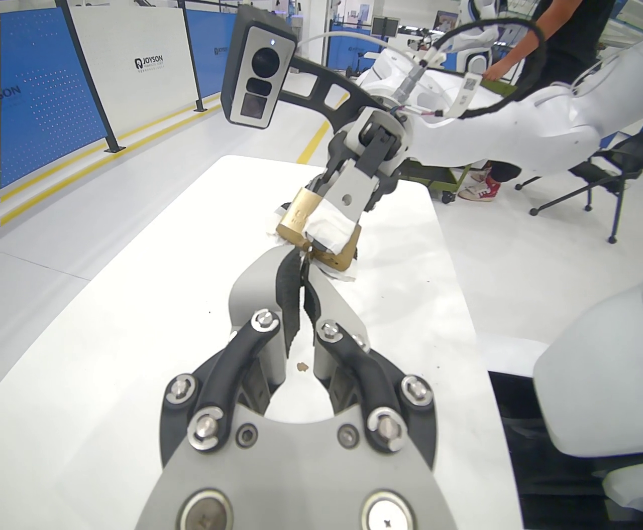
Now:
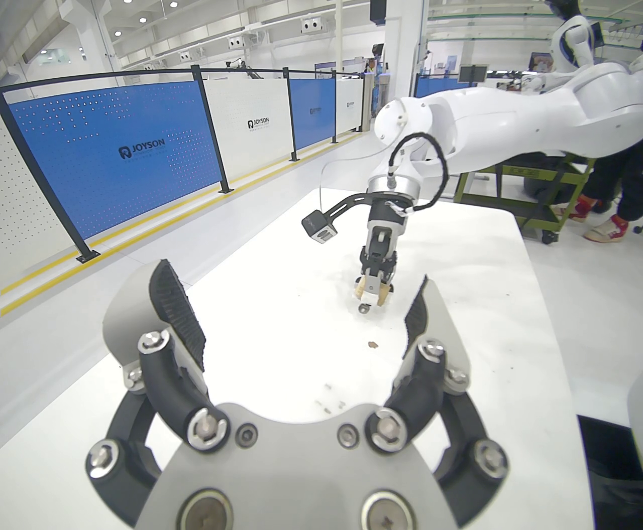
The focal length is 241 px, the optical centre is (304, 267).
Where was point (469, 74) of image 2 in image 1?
[381, 27]
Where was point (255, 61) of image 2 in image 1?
out of view
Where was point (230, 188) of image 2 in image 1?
[120, 146]
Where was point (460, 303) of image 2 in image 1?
[388, 298]
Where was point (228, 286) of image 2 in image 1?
[110, 311]
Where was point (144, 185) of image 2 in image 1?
[0, 150]
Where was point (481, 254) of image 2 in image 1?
[402, 236]
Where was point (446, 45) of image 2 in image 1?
out of view
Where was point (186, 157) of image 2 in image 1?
[53, 108]
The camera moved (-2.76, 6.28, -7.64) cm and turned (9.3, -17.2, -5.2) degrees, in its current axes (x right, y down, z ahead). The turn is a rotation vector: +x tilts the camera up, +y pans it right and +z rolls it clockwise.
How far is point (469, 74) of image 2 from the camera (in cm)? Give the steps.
Match in image 1: (381, 27)
Lens distortion: too large to triangulate
Estimated depth ≈ 336.4 cm
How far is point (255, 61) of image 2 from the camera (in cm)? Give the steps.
Match in image 1: out of view, so can't triangulate
Estimated depth ≈ 475.0 cm
